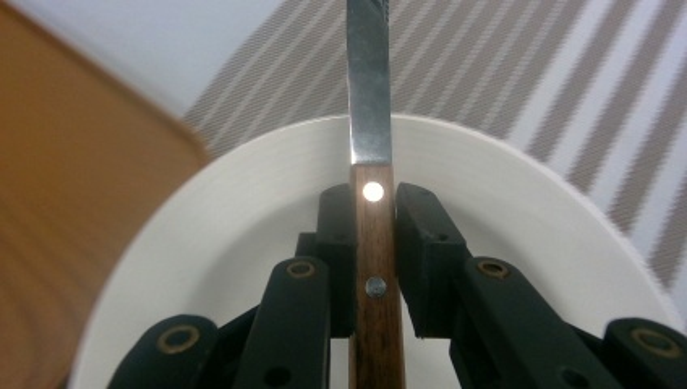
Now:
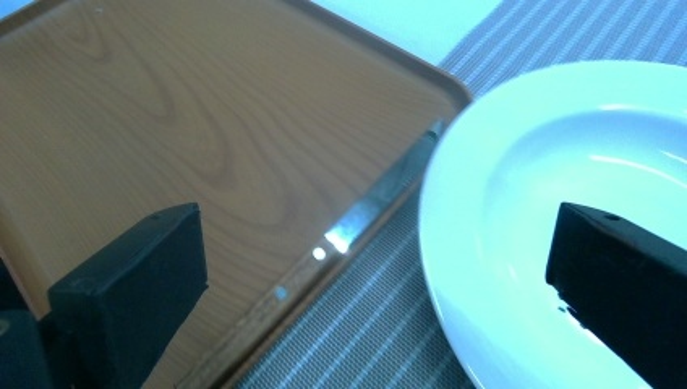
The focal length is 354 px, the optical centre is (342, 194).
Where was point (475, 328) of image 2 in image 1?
out of view
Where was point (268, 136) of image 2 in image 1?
out of view
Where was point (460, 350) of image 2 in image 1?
out of view
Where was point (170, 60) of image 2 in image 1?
out of view
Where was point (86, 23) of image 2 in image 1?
out of view
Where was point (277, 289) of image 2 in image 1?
out of view
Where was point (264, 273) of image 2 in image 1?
out of view
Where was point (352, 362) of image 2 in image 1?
out of view
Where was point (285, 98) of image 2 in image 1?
out of view
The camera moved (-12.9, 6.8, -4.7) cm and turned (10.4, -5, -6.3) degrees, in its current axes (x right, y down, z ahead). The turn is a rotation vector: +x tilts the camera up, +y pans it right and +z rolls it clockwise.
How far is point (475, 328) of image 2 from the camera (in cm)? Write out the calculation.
In image 1: out of view, so can't triangulate
Depth ≈ 14.6 cm
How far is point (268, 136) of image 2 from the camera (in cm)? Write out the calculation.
In image 1: out of view, so can't triangulate
Depth ≈ 23.4 cm
